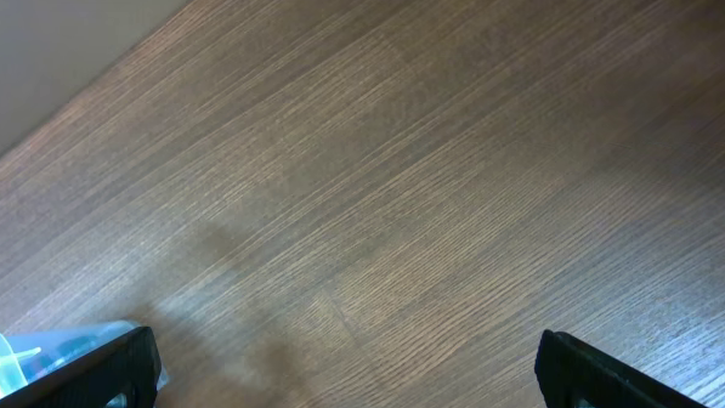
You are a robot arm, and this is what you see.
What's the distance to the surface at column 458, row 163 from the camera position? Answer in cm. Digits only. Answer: 32.6
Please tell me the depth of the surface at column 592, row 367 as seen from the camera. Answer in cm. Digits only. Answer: 7.6
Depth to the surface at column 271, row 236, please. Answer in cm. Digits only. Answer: 33.5
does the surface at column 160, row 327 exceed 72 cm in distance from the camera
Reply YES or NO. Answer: NO
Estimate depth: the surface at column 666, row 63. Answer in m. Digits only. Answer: 0.318
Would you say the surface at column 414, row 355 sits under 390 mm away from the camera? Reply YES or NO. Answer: YES
